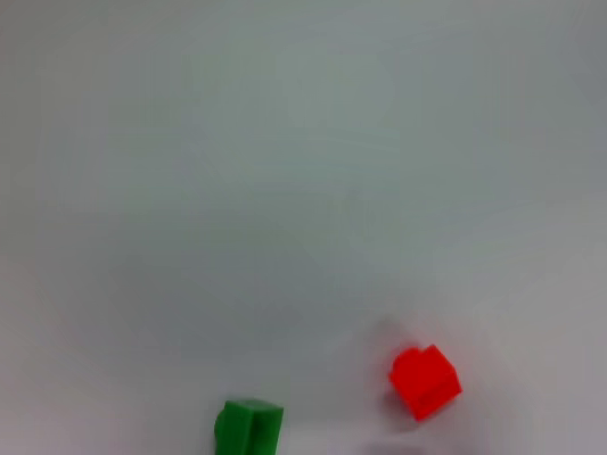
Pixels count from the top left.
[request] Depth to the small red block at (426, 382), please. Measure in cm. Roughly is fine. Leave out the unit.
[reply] 18
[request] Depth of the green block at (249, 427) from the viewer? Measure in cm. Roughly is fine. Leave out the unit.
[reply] 18
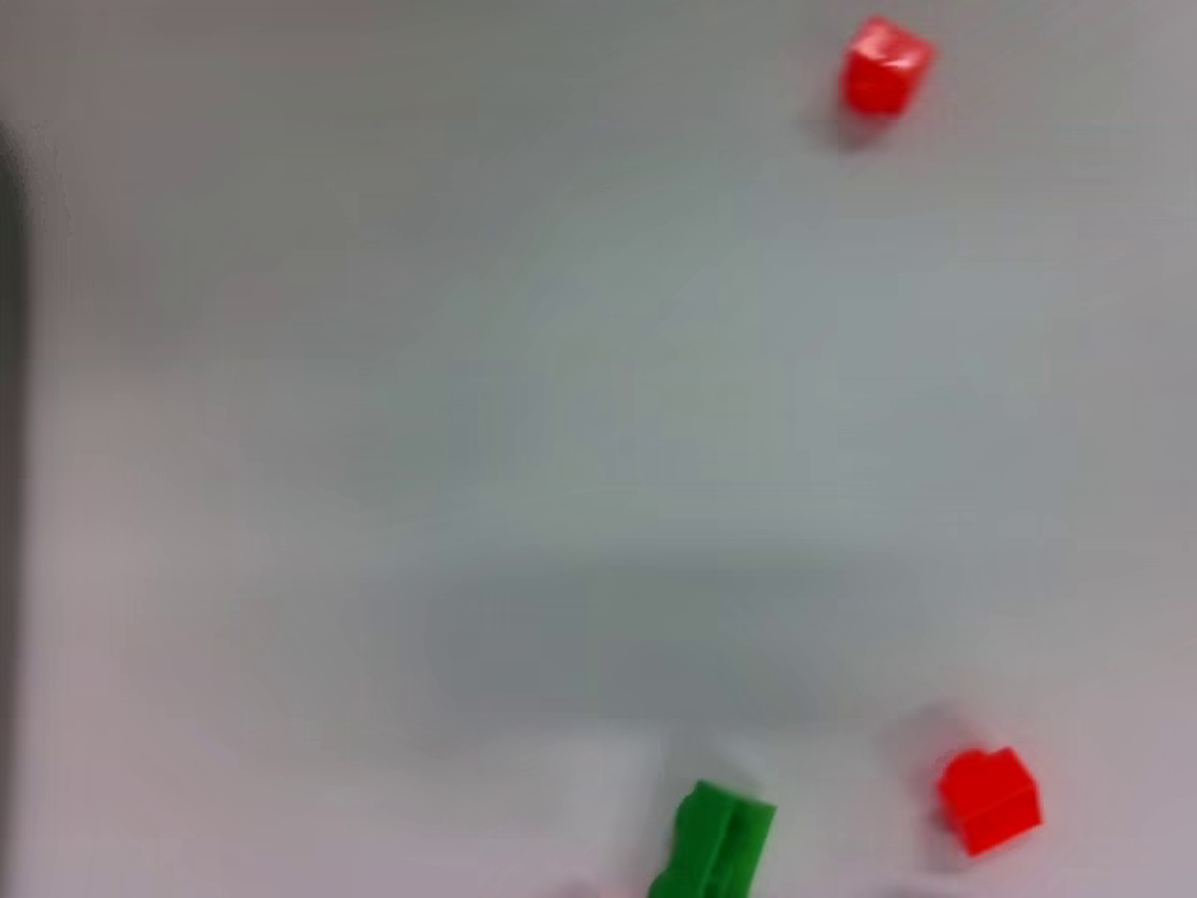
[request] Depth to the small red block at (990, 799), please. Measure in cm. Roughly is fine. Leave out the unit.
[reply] 21
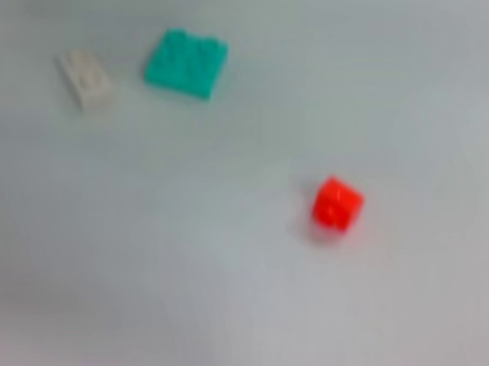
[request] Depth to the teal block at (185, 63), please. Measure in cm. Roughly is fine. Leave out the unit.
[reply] 35
